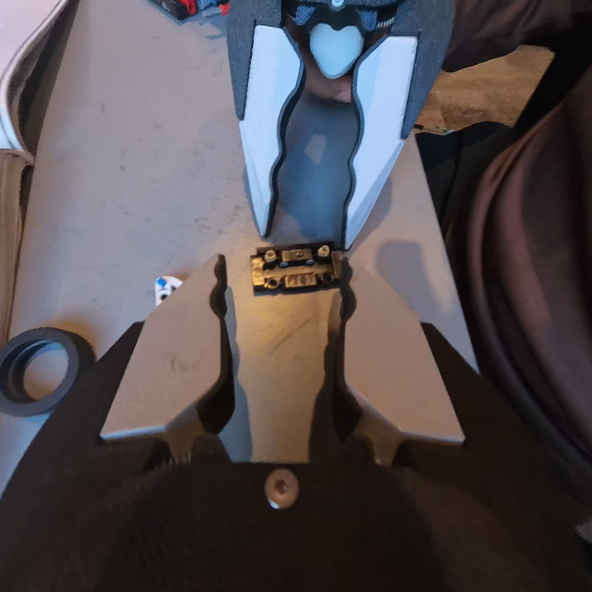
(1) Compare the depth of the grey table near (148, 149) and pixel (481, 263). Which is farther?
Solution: Pixel (481, 263), it's more distant.
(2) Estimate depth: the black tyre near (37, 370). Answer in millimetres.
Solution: Depth: 149 millimetres.
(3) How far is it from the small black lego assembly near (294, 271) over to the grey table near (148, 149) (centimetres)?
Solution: 13.6 centimetres
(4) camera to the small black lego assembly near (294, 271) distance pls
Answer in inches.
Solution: It's 6.9 inches away.
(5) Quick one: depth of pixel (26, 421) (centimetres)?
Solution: Maybe 14.2 centimetres.
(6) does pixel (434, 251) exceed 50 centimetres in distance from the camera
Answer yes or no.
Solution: No
